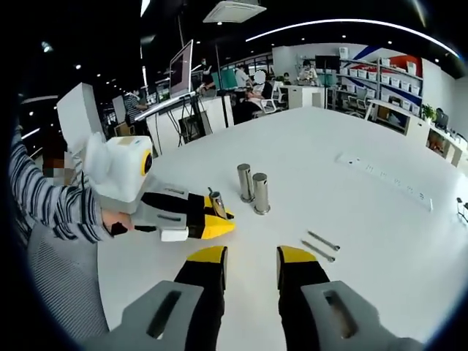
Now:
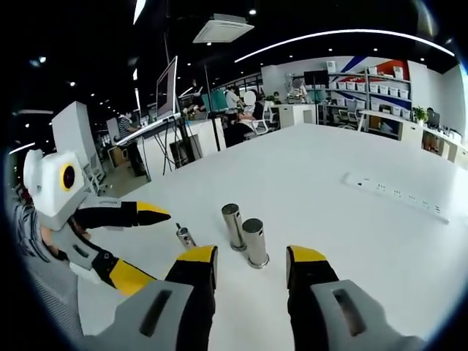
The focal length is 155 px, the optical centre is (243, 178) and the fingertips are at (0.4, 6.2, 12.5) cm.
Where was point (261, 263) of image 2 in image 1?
[264, 210]
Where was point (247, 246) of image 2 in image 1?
[254, 198]
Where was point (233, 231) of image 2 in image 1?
[244, 185]
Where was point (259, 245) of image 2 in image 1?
[264, 193]
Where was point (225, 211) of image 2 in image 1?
[240, 168]
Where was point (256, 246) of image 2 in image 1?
[261, 194]
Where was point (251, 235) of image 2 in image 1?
[258, 184]
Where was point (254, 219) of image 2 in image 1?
[261, 173]
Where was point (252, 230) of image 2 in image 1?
[259, 179]
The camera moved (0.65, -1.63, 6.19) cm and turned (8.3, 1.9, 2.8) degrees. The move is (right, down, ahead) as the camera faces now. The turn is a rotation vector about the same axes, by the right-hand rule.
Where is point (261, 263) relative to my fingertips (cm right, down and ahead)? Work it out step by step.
Match in image 1: (264, 210)
Lens distortion: too large to triangulate
Depth by eye: about 15.8 cm
Right of the camera: about 2.1 cm
Down from the camera: about 9.7 cm
From the fingertips = (right, down, depth) - fingertips = (2.1, 9.7, 15.8) - (0.4, 6.2, 12.5) = (1.7, 3.5, 3.3) cm
Between the fingers? no
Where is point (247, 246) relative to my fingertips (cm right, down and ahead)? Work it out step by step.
Match in image 1: (254, 198)
Lens distortion: too large to triangulate
Depth by eye: about 14.9 cm
Right of the camera: about 0.4 cm
Down from the camera: about 7.0 cm
From the fingertips = (right, down, depth) - fingertips = (0.4, 7.0, 14.9) - (0.4, 6.2, 12.5) = (0.0, 0.8, 2.4) cm
Between the fingers? no
